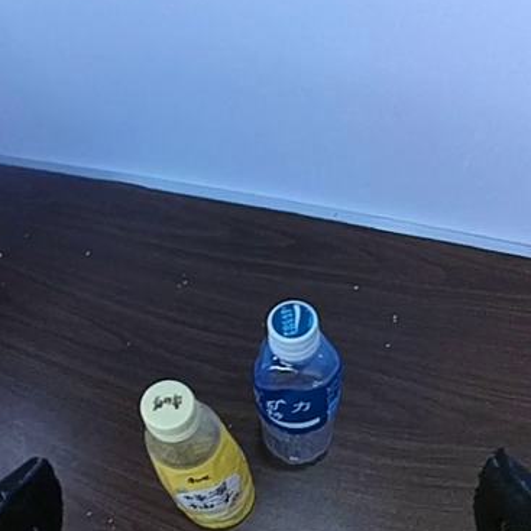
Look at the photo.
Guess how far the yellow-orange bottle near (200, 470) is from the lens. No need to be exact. 27 cm
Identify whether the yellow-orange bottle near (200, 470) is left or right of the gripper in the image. Left
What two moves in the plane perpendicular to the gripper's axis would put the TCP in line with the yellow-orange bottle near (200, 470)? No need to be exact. Left by 4 cm and down by 15 cm
